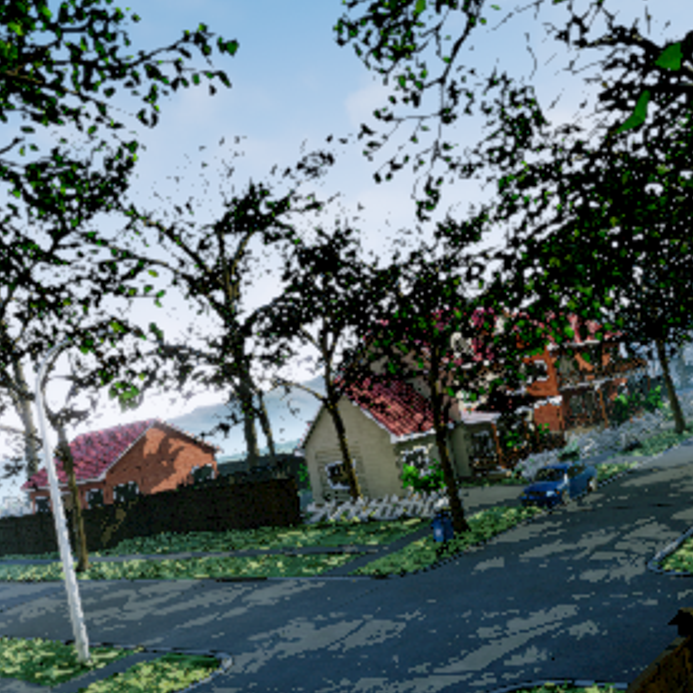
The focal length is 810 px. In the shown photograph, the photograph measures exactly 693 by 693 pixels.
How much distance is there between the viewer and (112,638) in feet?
77.0

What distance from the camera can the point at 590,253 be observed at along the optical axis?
36.8 ft

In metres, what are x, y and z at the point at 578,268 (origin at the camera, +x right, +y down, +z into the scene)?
(3.19, -1.04, 11.21)

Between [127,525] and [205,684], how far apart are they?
95.6ft

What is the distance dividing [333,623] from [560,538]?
29.7 ft

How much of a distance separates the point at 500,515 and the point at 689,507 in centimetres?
743

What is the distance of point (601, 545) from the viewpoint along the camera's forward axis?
23.8 m

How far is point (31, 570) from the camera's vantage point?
41.5 m

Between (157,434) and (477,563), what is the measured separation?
3803 cm

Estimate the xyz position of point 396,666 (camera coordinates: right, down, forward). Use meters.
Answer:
(1.03, 6.63, 16.35)

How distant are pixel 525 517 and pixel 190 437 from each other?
34.8 metres

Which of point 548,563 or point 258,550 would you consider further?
point 258,550

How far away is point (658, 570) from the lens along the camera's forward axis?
19905 mm

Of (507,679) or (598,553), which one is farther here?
(598,553)

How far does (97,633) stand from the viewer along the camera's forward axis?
2448 centimetres

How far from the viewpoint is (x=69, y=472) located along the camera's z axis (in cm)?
3888

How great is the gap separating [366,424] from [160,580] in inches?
520

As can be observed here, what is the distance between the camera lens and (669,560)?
68.0 feet

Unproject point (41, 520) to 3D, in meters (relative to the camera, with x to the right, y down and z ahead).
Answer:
(-18.24, 10.53, 47.47)

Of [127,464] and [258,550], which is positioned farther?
[127,464]

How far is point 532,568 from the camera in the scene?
887 inches

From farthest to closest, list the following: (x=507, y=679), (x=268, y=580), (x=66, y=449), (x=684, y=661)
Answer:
(x=66, y=449) > (x=268, y=580) > (x=507, y=679) > (x=684, y=661)

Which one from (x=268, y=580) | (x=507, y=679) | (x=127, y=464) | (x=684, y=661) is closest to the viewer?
(x=684, y=661)
